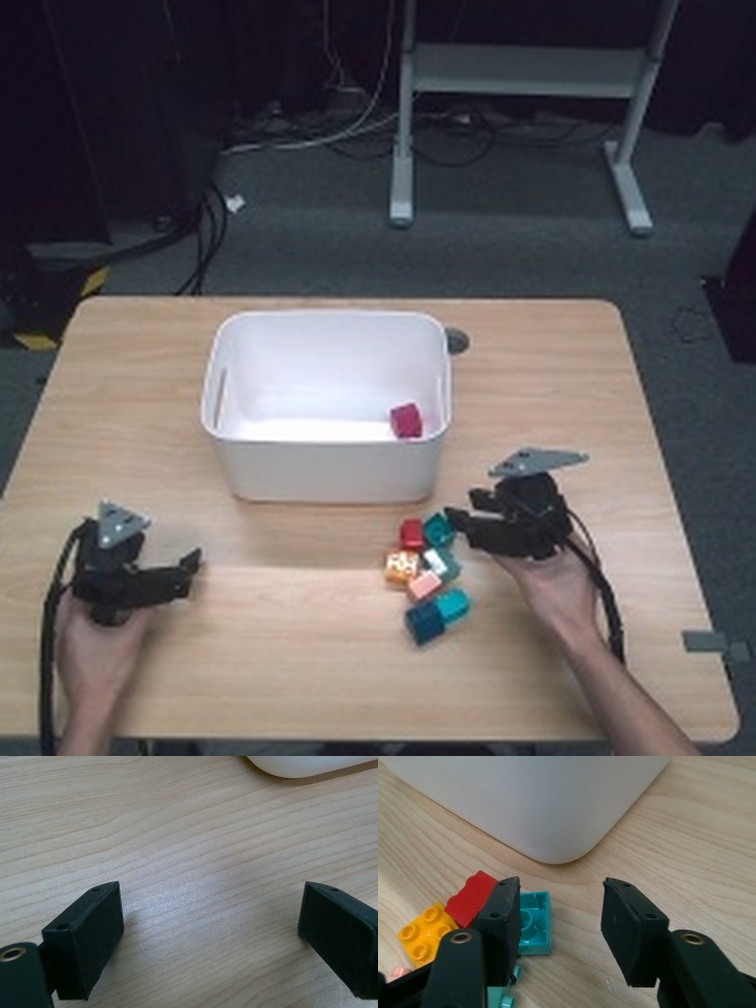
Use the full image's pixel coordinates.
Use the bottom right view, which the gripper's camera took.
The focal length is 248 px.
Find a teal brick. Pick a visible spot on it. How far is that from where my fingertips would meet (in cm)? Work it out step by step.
Where the fingertips would meet: pixel (561, 904), depth ~ 11.2 cm
Teal brick: pixel (533, 923), depth ~ 12.6 cm
Ahead = object depth - fingertip depth = 12.6 - 11.2 = 1.4 cm
Right of the fingertips ~ -1.3 cm
Down from the fingertips ~ 1.1 cm
Straight-line distance = sqrt(ahead**2 + right**2 + down**2) = sqrt(1.4**2 + (-1.3)**2 + 1.1**2) = 2.2 cm
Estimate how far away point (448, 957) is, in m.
0.06
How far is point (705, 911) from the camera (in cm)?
14.5
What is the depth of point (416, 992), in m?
0.07
